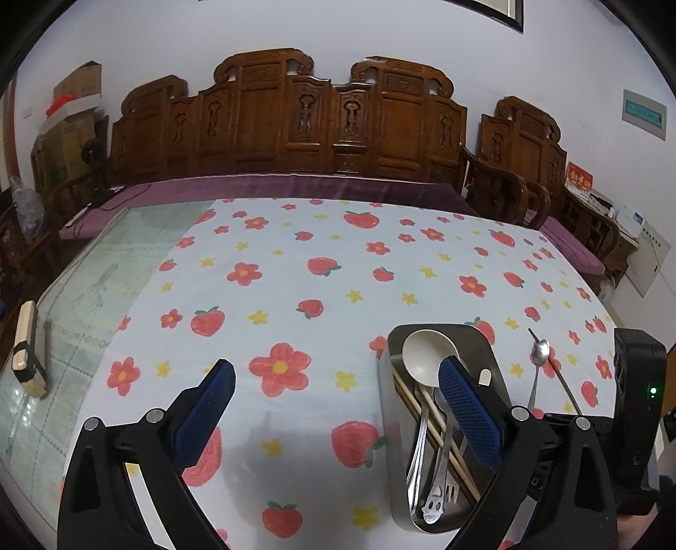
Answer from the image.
> How far is the strawberry-and-flower cloth at (321, 271) to the tray at (396, 451) in m? Format: JSON
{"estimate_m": 0.288}
> How far from the camera would you say the surface at (360, 347) is in m? Format: JSON
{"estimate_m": 0.309}
> Give me the range from the camera to the strawberry-and-flower cloth at (321, 271). In m, please. Format: JSON
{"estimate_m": 0.413}
> please estimate depth for the surface at (198, 317)
In m, please. Format: JSON
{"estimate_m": 0.322}
> Assess if the tray at (396, 451) is at a larger distance from the camera than the surface at (508, 287). Format: JSON
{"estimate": false}
> Is the surface at (203, 171) nearer the camera than the surface at (415, 351), or is it the reverse? Format: JSON
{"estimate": "surface at (415, 351)"}
> What is the Euclidean distance between the surface at (348, 122) and the surface at (155, 414) in m? Format: JSON
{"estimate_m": 1.310}
> Report the point-to-point distance between the surface at (415, 351) and the surface at (198, 317). In m, please. Format: JSON
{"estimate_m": 0.281}
